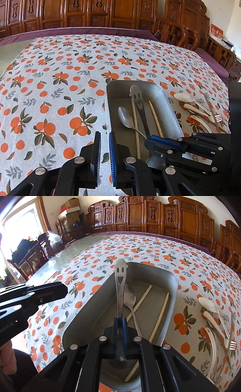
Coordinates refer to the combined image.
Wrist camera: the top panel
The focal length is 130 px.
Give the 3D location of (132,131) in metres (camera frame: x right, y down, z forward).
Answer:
(0.023, 0.064, 0.242)

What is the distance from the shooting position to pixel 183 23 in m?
1.172

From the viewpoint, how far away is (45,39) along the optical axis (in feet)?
1.672

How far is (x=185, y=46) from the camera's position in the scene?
0.849m

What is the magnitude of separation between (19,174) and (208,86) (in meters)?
0.654

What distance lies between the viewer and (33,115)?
0.728 ft

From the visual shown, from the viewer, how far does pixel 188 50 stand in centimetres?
70.2

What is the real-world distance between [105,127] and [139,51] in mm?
392

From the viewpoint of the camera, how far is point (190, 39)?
34.36 inches

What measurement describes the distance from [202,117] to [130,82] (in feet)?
0.751

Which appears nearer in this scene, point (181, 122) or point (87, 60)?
point (181, 122)

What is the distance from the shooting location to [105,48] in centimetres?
48.4

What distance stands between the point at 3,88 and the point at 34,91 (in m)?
0.126

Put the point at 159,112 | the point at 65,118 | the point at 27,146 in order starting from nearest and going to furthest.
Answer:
the point at 27,146
the point at 65,118
the point at 159,112

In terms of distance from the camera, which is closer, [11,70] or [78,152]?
[78,152]

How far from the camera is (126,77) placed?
361 mm

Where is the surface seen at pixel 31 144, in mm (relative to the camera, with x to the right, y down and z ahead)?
(-161, 85, 179)
